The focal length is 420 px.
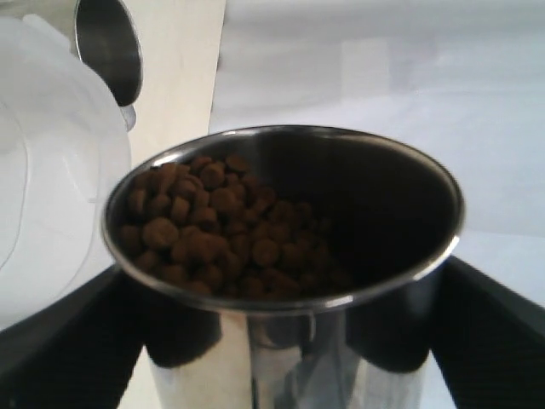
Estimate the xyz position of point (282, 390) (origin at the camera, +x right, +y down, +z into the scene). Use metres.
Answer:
(0.002, 0.038, 0.080)

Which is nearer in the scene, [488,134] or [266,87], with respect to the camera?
[488,134]

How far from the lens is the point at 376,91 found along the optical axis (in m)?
0.633

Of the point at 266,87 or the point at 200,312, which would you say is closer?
the point at 200,312

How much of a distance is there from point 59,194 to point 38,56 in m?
0.053

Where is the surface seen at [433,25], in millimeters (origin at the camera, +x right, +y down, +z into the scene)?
(245, -247, 646)

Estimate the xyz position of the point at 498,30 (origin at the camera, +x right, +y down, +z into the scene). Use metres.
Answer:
(0.331, -0.231, 0.620)

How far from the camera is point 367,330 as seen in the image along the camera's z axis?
7.8 cm

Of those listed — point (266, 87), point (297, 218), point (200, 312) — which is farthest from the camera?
point (266, 87)

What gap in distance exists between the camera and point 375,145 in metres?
0.137

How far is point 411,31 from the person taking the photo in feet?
2.134

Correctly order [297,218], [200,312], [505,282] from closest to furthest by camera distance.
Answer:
[200,312], [297,218], [505,282]

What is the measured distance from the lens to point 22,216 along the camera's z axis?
156 millimetres

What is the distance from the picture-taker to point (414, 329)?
8.9cm

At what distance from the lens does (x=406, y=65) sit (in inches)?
24.93

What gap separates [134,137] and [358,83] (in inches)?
13.78

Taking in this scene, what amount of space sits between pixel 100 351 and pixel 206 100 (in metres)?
0.633

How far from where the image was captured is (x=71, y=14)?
0.870 feet

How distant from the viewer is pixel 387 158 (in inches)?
5.27

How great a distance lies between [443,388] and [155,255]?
1.631 ft

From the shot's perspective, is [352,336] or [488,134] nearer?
[352,336]

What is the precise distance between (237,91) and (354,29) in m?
0.216

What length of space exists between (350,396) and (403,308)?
0.021 m
